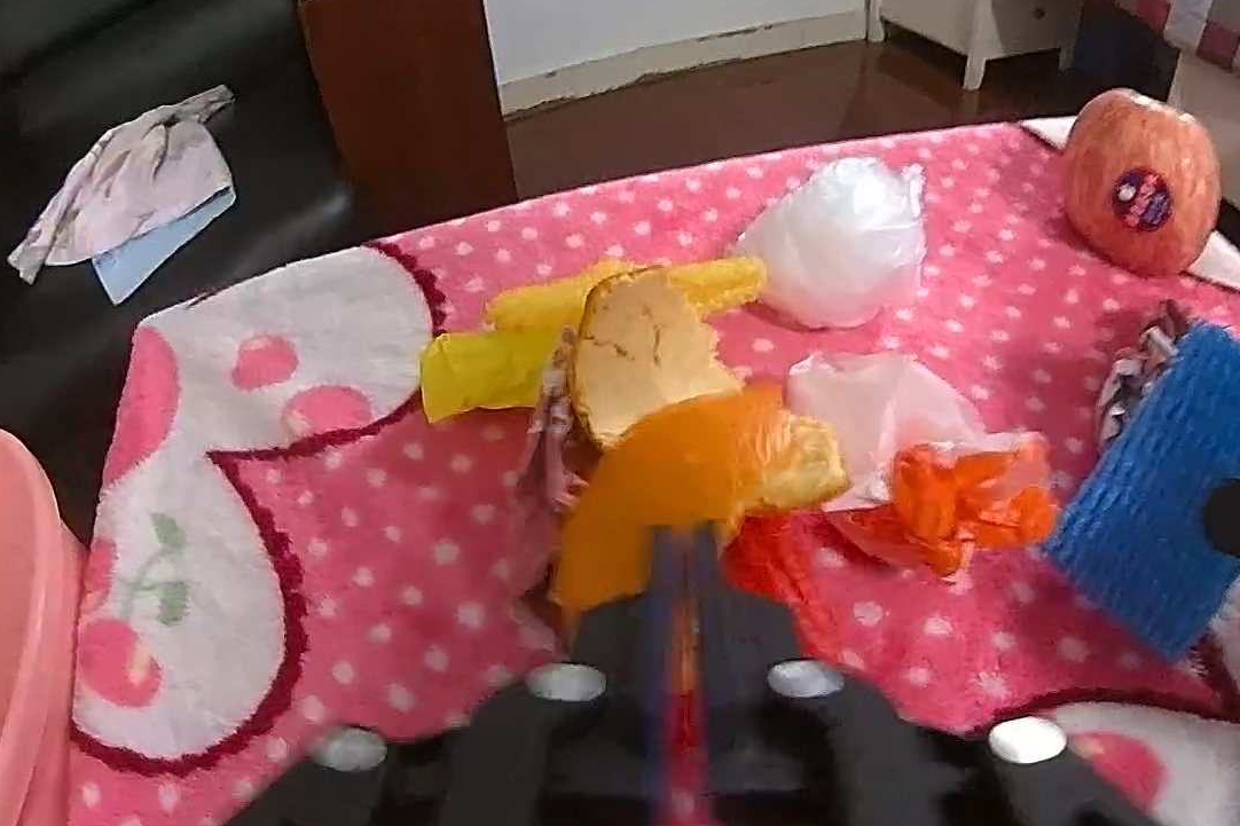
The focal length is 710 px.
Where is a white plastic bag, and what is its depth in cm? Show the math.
Position in the image: (840, 241)
Edge pixels: (811, 175), (877, 313)
Span in the image = sqrt((877 - 811)^2 + (313 - 175)^2) = 153 px
Physical span: about 5.2 cm
Depth = focal length * physical span / span in the image = 710 * 5.2 / 153 = 24.1 cm
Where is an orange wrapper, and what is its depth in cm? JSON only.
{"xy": [964, 498], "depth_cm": 15.4}
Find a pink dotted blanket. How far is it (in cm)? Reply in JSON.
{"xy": [324, 542], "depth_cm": 19.4}
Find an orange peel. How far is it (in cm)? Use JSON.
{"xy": [692, 441], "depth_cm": 14.8}
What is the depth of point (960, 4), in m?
1.44
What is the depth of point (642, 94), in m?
1.54
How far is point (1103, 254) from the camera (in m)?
0.27
